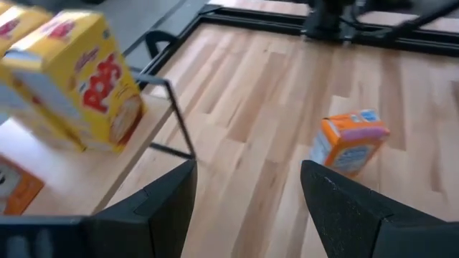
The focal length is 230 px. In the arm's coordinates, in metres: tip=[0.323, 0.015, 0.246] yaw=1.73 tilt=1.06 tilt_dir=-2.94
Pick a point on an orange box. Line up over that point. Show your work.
Orange box: pixel (21, 185)
Going straight down, the gripper lands: below the image
Error right in the image ≈ -0.213 m
Error up in the image ≈ 0.045 m
Image right, in the arm's axes = (cos(yaw), sin(yaw)) = (cos(1.73), sin(1.73)) = (-0.159, 0.987)
Image up, in the arm's axes = (-sin(yaw), cos(yaw)) = (-0.987, -0.159)
Move = error right * image right + error up * image up = -0.213 * (-0.159, 0.987) + 0.045 * (-0.987, -0.159) = (-0.011, -0.217) m
Target = tip + move = (0.323, 0.015) + (-0.011, -0.217) = (0.312, -0.202) m
Distance to move = sqrt((-0.011)^2 + (-0.217)^2) = 0.217 m
Lined up before moving (within 0.02 m)? 0.217 >= 0.02, so no
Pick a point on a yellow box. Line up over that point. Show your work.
Yellow box: pixel (66, 60)
Going straight down, the gripper lands: below the image
Error right in the image ≈ -0.133 m
Error up in the image ≈ 0.096 m
Image right, in the arm's axes = (cos(yaw), sin(yaw)) = (cos(1.73), sin(1.73)) = (-0.159, 0.987)
Image up, in the arm's axes = (-sin(yaw), cos(yaw)) = (-0.987, -0.159)
Move = error right * image right + error up * image up = -0.133 * (-0.159, 0.987) + 0.096 * (-0.987, -0.159) = (-0.074, -0.147) m
Target = tip + move = (0.323, 0.015) + (-0.074, -0.147) = (0.249, -0.132) m
Distance to move = sqrt((-0.074)^2 + (-0.147)^2) = 0.165 m
Lined up before moving (within 0.02 m)? 0.165 >= 0.02, so no
